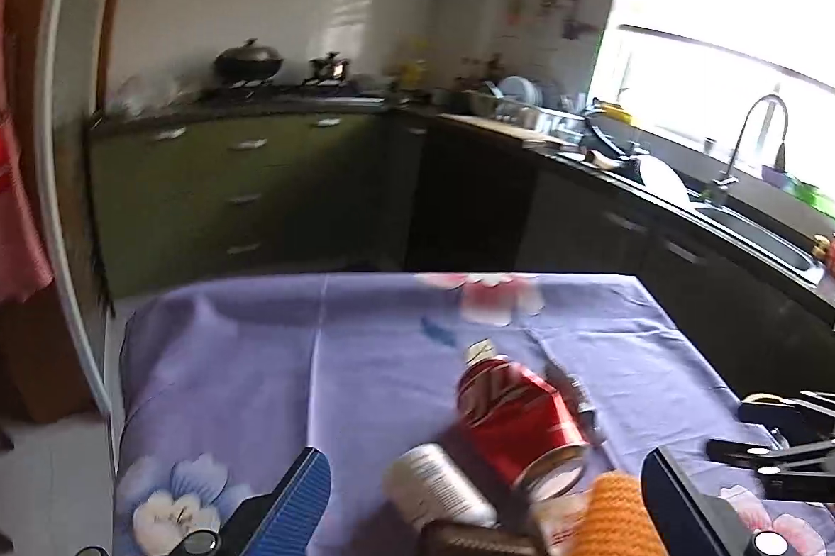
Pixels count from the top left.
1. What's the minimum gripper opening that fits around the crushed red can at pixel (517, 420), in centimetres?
7.1 cm
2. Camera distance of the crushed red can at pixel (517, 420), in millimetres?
308 mm
